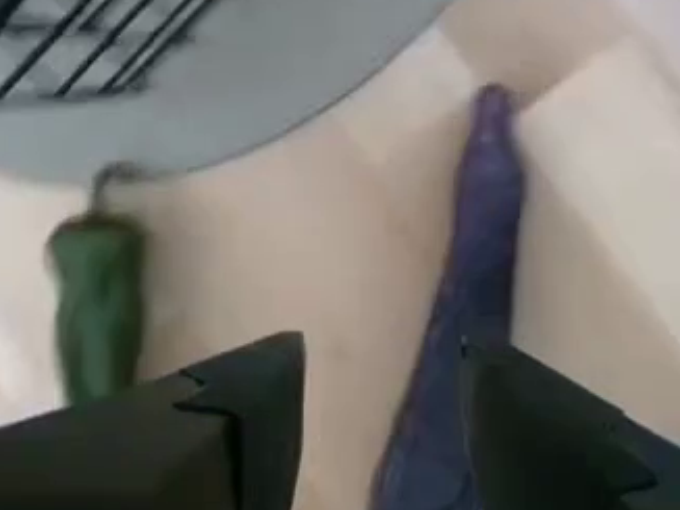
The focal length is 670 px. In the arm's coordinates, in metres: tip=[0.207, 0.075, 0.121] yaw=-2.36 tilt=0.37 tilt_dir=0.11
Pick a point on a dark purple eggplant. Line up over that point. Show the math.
Dark purple eggplant: at (489, 192)
Spot straight below the gripper: (456, 251)
Gap right in the image ≈ 0.009 m
Gap up in the image ≈ 0.019 m
Image right, in the arm's axes = (cos(yaw), sin(yaw)) = (cos(-2.36), sin(-2.36)) = (-0.710, -0.704)
Image up, in the arm's axes = (-sin(yaw), cos(yaw)) = (0.704, -0.710)
Move = gap right · image right + gap up · image up = 0.009 · (-0.710, -0.704) + 0.019 · (0.704, -0.710) = (0.007, -0.020) m
New position = tip + move = (0.207, 0.075) + (0.007, -0.020) = (0.214, 0.055) m
Distance to move = √(0.007² + (-0.020)²) = 0.021 m
Lined up to begin with (within 0.02 m)? 0.021 ≥ 0.02, so no
